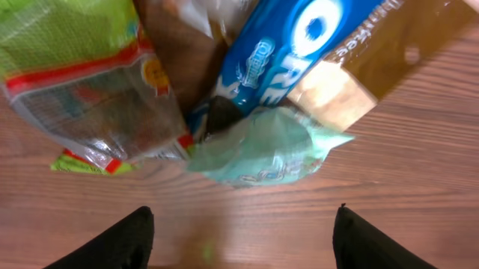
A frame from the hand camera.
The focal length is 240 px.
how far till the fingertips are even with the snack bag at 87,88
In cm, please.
7.8 cm
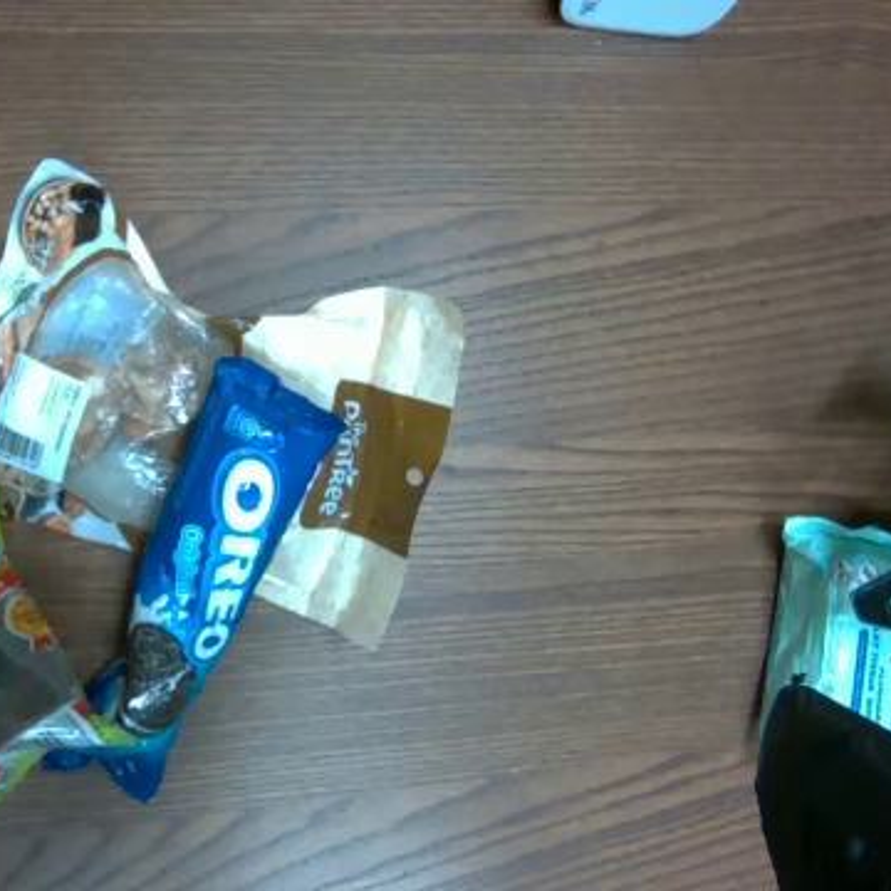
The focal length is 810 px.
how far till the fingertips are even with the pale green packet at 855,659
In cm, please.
23.4 cm
